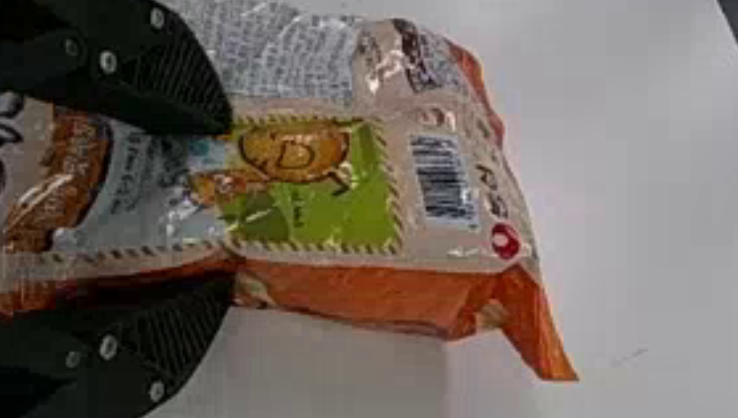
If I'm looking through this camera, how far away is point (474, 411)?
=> 0.225m
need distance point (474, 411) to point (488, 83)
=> 0.194m
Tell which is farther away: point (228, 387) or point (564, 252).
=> point (564, 252)
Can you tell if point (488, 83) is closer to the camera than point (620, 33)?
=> yes
